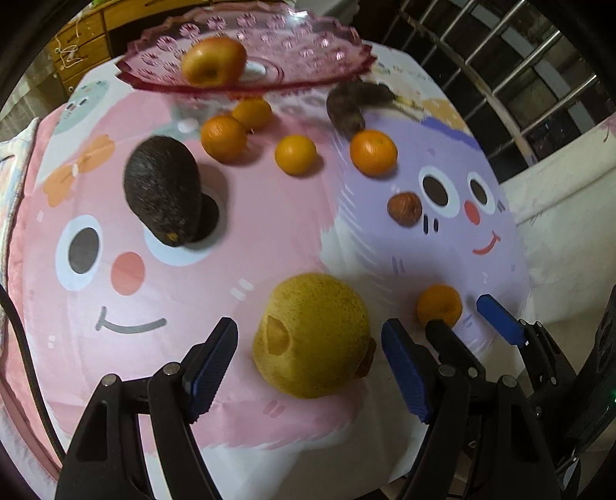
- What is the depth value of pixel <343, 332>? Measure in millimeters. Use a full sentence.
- Seen from the camera, pixel <343, 332> lies at a depth of 106 mm.
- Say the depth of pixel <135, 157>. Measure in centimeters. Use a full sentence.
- The camera sees pixel <135, 157> at a depth of 11 cm.
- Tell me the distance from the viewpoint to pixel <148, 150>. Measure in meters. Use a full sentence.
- Pixel <148, 150> has a depth from the camera of 0.11 m.
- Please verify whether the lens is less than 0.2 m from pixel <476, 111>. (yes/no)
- no
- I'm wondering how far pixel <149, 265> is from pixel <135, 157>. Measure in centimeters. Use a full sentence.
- The actual distance between pixel <135, 157> and pixel <149, 265> is close to 8 cm.
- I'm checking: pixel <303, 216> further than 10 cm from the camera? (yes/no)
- yes
